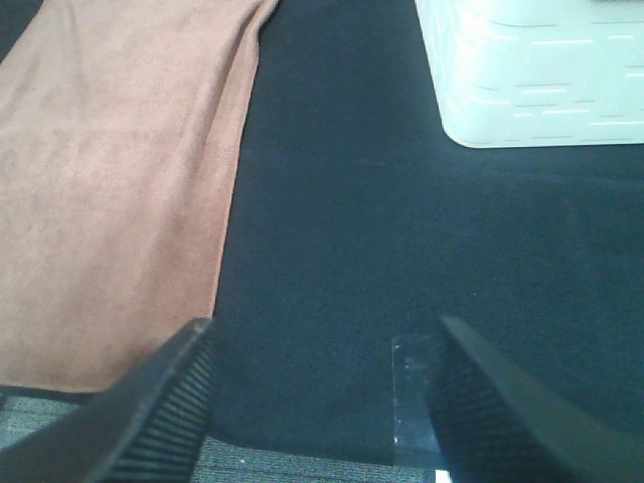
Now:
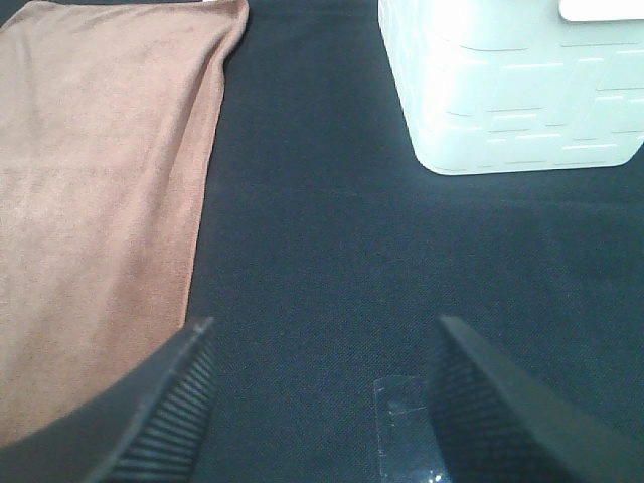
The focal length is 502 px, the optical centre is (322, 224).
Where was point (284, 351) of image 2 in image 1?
[309, 307]
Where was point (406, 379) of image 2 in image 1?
[422, 338]
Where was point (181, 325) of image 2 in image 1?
[216, 280]
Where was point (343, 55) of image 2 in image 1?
[376, 26]
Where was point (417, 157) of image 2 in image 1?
[444, 129]
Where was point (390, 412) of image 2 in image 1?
[406, 366]
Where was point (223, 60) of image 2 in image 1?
[258, 30]
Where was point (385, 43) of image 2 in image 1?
[418, 14]
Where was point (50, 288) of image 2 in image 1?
[97, 241]
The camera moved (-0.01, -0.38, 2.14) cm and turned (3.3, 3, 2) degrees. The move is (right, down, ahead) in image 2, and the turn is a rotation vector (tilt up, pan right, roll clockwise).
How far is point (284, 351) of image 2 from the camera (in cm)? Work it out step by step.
Match in image 1: (309, 307)
Lens distortion: small
Corrected for the turn = (309, 307) rotated by (-3.3, -3, -2) degrees = (286, 338)
Disparity in y = 338 - 351 = -13 px
Pixels from centre = 338 - 224 = 114 px
Depth = (focal length * move down - pixels from centre * move ahead) / disparity = (502 * (-0.38) - 114 * 2.14) / (-13) = (-190.76 - 243.96) / (-13) = -434.72 / (-13) = 33.4 cm
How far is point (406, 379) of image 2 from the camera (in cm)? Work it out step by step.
Match in image 1: (422, 338)
Lens distortion: small
Corrected for the turn = (422, 338) rotated by (-3.3, -3, -2) degrees = (401, 364)
Disparity in y = 364 - 379 = -15 px
Pixels from centre = 364 - 224 = 140 px
Depth = (focal length * move down - pixels from centre * move ahead) / disparity = (502 * (-0.38) - 140 * 2.14) / (-15) = (-190.76 - 299.6) / (-15) = -490.36 / (-15) = 32.7 cm
